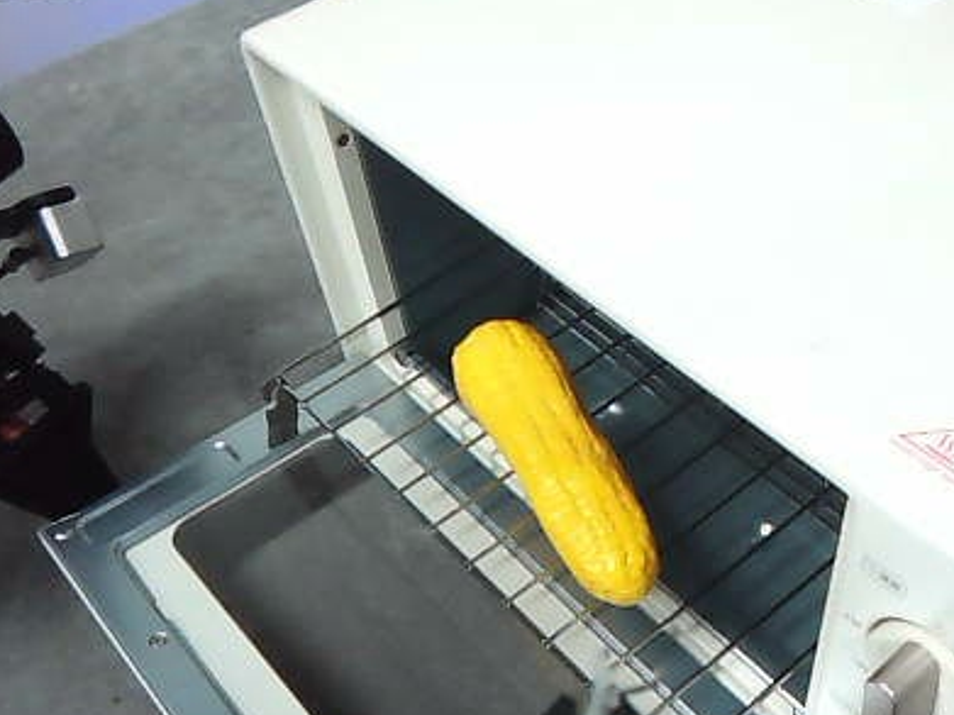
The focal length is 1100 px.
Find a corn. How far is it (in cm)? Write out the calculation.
Position in the image: (555, 459)
Edges: (522, 487), (601, 437)
Size in pixels = sqrt((601 - 522)**2 + (487 - 437)**2) = 93 px
Physical size ~ 3.4 cm
Distance = focal length * physical size / size in pixels = 1100 * 3.4 / 93 = 40.2 cm
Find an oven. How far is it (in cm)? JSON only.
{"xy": [823, 198], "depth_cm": 33.1}
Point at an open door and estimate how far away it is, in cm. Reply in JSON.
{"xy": [211, 662], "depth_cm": 47.1}
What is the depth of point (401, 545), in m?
0.513
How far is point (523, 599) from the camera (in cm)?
49.0
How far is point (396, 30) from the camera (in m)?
0.407
